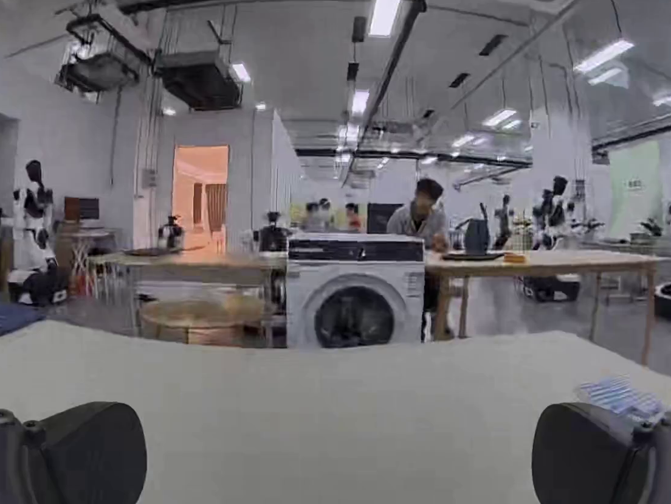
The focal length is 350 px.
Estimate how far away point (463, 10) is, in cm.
542.3
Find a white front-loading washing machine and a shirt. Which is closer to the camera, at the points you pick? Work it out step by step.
White front-loading washing machine: pixel (352, 287), depth ≈ 142.7 cm
Shirt: pixel (400, 222), depth ≈ 261.0 cm
Depths: 142.7 < 261.0
Closer: white front-loading washing machine
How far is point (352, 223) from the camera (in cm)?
650.7
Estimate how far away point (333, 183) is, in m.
8.441
